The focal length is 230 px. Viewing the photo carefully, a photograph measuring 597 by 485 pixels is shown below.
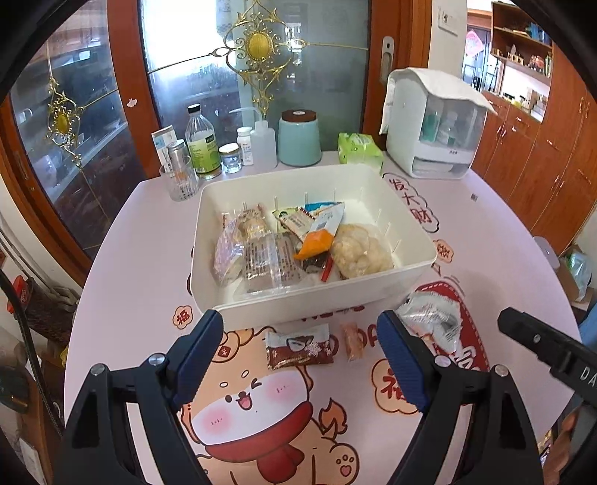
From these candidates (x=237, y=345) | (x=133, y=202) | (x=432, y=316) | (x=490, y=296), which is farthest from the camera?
(x=133, y=202)

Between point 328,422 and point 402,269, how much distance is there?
206mm

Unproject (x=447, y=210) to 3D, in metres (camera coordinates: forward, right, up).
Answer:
(0.459, 0.360, 0.101)

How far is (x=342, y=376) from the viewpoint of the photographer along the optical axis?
254 millimetres

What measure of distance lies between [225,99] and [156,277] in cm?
47.5

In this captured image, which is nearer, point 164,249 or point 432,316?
point 432,316

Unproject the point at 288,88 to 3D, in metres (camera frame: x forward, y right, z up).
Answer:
(0.504, -0.023, 0.443)

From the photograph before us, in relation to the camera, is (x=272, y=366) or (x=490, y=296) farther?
(x=490, y=296)

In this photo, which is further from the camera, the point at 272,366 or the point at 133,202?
the point at 133,202

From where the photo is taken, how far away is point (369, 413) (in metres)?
0.220

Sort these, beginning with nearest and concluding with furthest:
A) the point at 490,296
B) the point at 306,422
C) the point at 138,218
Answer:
the point at 306,422
the point at 490,296
the point at 138,218

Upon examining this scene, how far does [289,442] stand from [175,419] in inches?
9.17

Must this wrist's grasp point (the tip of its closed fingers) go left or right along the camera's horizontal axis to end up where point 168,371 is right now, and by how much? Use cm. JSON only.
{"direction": "left", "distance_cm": 4.6}

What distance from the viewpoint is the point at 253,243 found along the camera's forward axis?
1.106 feet

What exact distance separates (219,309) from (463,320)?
359 millimetres

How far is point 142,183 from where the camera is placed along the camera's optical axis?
577 millimetres

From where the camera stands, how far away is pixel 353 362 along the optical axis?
0.873 feet

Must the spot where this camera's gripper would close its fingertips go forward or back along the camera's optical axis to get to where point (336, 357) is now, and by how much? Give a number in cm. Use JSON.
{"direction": "forward", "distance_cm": 14.2}

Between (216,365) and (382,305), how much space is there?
0.250m

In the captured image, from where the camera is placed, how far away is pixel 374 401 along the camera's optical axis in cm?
23.0

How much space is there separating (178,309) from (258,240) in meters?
0.167

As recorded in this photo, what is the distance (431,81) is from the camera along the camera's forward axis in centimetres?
33.4

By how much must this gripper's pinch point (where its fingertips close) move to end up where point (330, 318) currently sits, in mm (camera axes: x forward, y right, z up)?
(179, 46, -56)

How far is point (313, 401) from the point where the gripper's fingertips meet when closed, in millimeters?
180

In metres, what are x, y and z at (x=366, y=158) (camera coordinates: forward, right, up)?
(0.510, 0.169, 0.231)

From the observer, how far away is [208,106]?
0.493 metres

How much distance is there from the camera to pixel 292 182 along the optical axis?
16.11 inches
